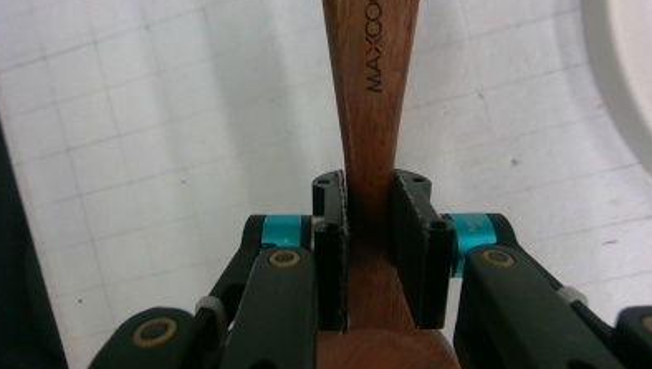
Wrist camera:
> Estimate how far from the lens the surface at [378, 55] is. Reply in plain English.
Judging by eye, the surface at [378, 55] is 7.5 cm from the camera.
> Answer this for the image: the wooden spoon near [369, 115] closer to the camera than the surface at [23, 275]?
Yes
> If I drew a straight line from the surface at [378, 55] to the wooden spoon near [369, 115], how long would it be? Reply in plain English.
The distance separating the surface at [378, 55] and the wooden spoon near [369, 115] is roughly 1.2 cm.
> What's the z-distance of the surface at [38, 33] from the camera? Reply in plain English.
The depth of the surface at [38, 33] is 15.0 cm.
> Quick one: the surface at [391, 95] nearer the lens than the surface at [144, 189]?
Yes
